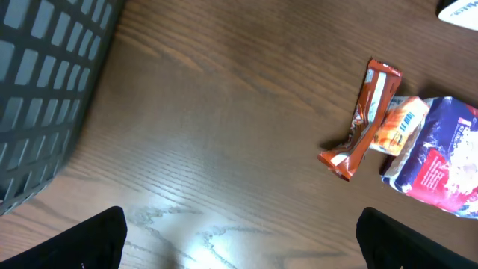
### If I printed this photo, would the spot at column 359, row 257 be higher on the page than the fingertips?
No.

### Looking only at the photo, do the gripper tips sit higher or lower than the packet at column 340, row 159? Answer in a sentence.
The gripper tips are lower in the photo.

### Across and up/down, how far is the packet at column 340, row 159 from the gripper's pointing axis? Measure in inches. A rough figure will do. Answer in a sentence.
The alignment correction needed for the packet at column 340, row 159 in the end effector's frame is 5 inches to the right and 4 inches down.

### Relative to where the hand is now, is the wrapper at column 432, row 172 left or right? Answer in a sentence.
With the gripper as reference, the wrapper at column 432, row 172 sits to the right.

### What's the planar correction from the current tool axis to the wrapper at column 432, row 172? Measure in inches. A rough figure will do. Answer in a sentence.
Aligning the claw with the wrapper at column 432, row 172 in gripper coordinates takes 9 inches to the right and 4 inches down.

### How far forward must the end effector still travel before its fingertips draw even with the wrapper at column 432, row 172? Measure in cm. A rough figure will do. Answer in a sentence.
Ignoring sideways offset, the wrapper at column 432, row 172 is ahead of the fingertips along the tool axis by 18 centimetres.

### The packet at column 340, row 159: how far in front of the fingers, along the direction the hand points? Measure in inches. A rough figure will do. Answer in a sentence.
The approach depth from the fingertips to the packet at column 340, row 159 is about 8 inches.

